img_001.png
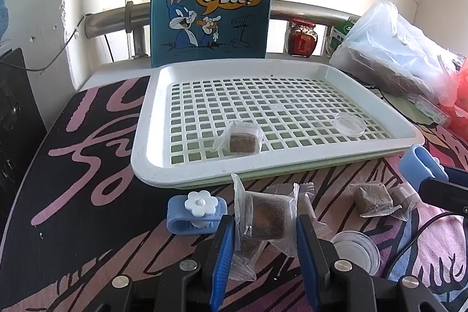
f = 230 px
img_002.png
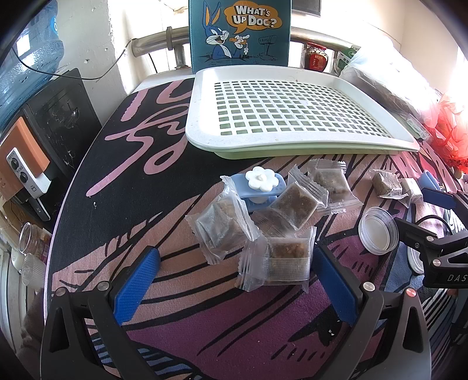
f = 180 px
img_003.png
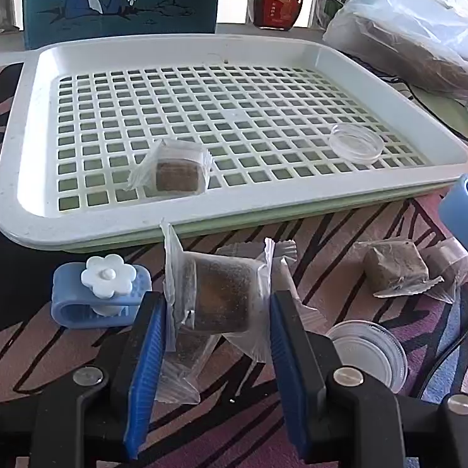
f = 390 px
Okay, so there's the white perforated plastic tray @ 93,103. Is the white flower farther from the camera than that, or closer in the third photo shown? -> closer
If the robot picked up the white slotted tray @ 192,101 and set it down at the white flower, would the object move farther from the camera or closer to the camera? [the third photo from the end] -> closer
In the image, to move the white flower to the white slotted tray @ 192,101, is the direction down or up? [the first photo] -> up
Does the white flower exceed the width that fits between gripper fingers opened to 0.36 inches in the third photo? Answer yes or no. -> yes
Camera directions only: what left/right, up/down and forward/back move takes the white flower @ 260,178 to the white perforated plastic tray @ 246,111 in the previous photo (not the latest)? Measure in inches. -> left by 0.1 inches, up by 3.6 inches, forward by 3.3 inches
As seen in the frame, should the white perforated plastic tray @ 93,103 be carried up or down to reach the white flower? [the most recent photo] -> down
